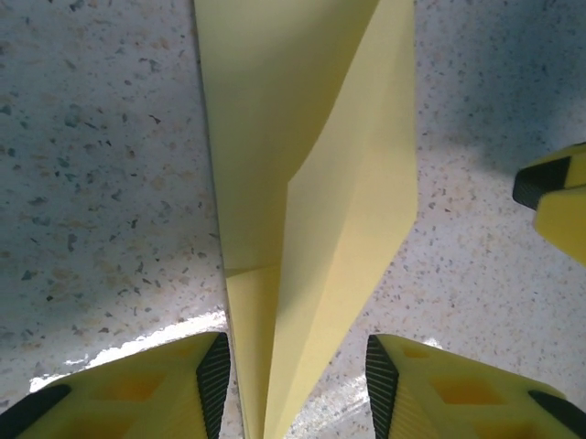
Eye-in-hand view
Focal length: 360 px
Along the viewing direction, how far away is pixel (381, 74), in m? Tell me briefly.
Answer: Looking through the camera, pixel (381, 74) is about 0.144 meters away.
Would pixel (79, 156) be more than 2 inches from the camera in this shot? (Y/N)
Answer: Y
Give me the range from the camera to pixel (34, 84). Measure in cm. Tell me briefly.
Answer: From the lens, pixel (34, 84) is about 9.2 centimeters away.
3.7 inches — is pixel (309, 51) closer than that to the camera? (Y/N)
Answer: N
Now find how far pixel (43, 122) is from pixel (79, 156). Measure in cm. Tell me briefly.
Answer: Measured point to point, pixel (79, 156) and pixel (43, 122) are 1.2 centimeters apart.
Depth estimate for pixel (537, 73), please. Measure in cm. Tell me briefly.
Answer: Pixel (537, 73) is at a depth of 19.7 centimeters.
